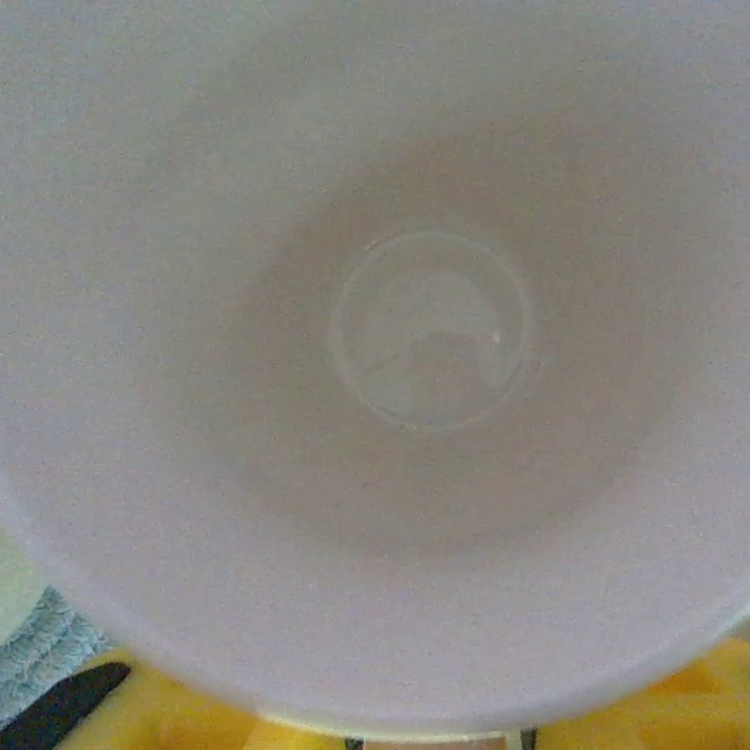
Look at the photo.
Input: Give the up/down error between the gripper's forward axis and the cup at (419,360), measured in the wrist camera view. Use centimeters.
Output: 0.3 centimetres up.
Input: In the approach direction, what's the distance between the fingertips and the cup at (419,360)? Use centimeters.
Output: 6.2 centimetres.
Input: Could you work out how far sideways the hand must move to line up with the cup at (419,360)? Use centimeters.
Output: 0.6 centimetres left.
